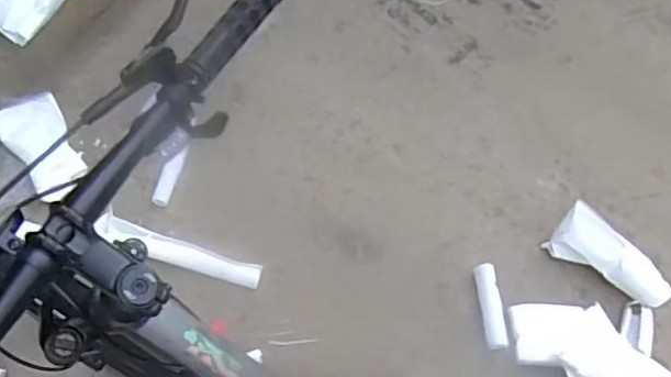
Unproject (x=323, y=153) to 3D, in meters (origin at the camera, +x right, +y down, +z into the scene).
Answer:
(-0.038, -0.093, 1.777)

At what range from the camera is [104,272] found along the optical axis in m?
0.484

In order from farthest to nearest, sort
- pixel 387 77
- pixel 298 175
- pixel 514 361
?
pixel 387 77 > pixel 298 175 > pixel 514 361

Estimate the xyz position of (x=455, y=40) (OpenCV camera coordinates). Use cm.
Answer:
(34.5, -43.5, 203.4)

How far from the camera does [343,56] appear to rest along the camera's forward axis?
1930 millimetres

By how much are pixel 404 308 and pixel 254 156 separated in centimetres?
56.1

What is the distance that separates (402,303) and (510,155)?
0.567 metres

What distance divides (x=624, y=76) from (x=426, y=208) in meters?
0.793

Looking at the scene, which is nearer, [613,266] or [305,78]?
[613,266]

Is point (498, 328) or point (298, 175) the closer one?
point (498, 328)

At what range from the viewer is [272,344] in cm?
148.1

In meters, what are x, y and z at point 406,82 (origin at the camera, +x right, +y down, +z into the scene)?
(0.196, -0.298, 1.933)

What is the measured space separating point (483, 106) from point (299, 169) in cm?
57.1

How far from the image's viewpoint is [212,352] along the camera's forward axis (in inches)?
23.83

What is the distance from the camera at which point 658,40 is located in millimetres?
2192

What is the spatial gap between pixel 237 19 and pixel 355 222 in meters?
1.143

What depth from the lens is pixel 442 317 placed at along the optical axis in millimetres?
1562

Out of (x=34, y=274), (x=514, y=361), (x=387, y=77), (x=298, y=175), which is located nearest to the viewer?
(x=34, y=274)

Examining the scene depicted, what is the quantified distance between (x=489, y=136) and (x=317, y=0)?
0.659 m

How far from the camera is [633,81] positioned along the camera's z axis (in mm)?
2100

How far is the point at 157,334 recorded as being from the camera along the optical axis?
594 millimetres

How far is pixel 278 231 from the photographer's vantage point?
164.2 centimetres
